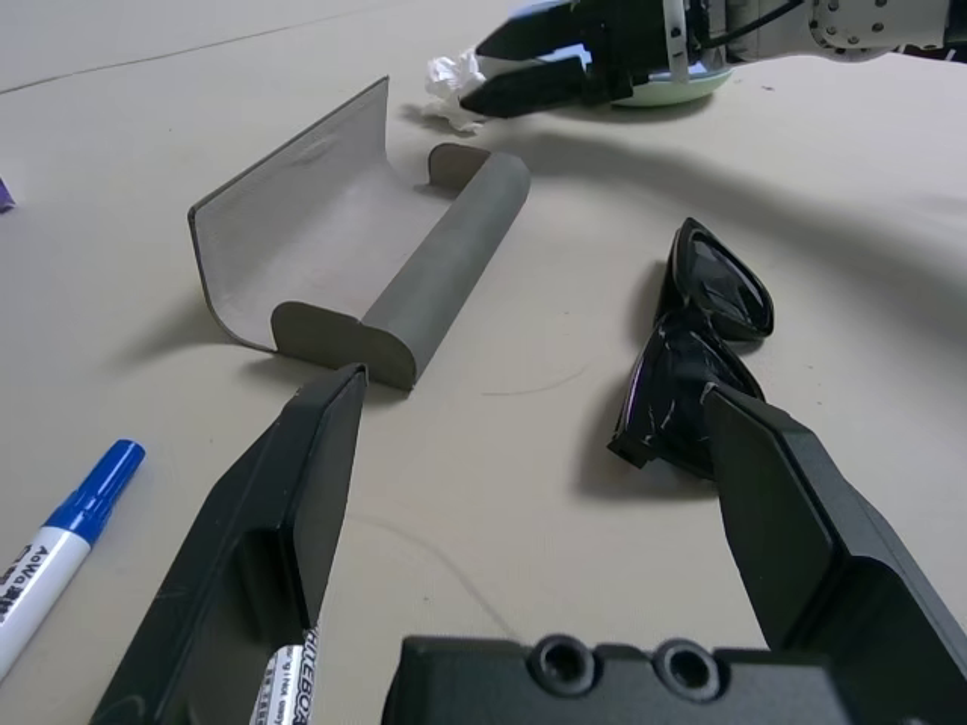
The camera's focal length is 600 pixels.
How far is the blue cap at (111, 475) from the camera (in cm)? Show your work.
Physical size ≈ 3.2 cm
Edge pixels: (71, 530), (136, 443)
Size in pixels = sqrt((136 - 71)^2 + (530 - 443)^2) = 109 px
Distance from the camera = focal length * physical size / size in pixels = 600 * 3.2 / 109 = 17.6 cm
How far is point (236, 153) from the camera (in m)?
0.348
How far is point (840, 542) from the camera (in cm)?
7.9
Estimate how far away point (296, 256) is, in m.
0.268
